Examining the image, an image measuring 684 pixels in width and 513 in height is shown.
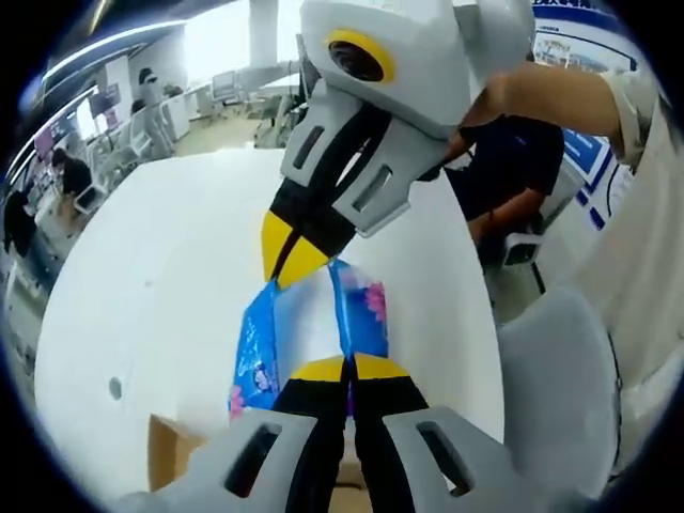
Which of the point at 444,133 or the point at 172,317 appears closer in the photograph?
the point at 444,133

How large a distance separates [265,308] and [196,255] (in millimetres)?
304

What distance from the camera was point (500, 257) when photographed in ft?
2.475

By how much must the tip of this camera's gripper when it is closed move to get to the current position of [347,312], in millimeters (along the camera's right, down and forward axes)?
(1, -15, 12)

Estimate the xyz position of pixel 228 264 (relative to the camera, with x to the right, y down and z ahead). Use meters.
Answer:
(-0.200, 0.016, 0.332)

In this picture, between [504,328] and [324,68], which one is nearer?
[324,68]

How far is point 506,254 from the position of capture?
0.728 meters

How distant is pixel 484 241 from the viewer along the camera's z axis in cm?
71.3

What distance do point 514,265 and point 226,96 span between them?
472.6 centimetres

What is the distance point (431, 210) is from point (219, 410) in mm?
511

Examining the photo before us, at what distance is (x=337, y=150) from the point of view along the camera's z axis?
11.5 centimetres

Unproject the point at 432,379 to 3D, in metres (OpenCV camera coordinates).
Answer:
(0.105, 0.161, 0.244)

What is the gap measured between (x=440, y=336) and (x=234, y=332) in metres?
0.283

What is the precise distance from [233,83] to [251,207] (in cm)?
421.9

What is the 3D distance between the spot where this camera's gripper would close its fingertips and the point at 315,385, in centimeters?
4.9

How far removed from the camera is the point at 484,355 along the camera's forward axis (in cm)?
26.2

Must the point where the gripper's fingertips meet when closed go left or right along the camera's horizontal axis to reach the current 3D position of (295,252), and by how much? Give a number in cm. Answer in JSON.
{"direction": "left", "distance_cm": 2.8}

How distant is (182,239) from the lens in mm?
355

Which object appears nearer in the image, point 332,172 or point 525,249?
point 332,172

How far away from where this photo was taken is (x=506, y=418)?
0.225m

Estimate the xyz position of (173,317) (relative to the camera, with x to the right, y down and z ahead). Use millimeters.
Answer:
(-273, 98, 260)

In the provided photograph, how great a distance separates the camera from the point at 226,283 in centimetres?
30.9

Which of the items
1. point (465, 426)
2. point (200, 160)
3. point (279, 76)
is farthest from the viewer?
point (279, 76)

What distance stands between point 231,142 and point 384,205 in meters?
3.113

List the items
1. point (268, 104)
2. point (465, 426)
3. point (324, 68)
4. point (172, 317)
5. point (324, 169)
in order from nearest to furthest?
1. point (465, 426)
2. point (324, 68)
3. point (324, 169)
4. point (172, 317)
5. point (268, 104)

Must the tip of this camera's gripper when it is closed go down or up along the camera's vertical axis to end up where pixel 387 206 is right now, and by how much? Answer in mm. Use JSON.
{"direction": "up", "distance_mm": 74}

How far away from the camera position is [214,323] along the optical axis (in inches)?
10.53
